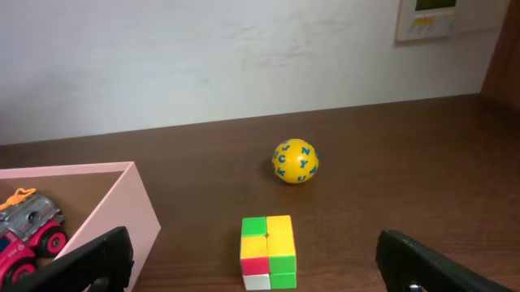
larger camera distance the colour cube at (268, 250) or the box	The box
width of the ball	64 mm
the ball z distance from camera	355 mm
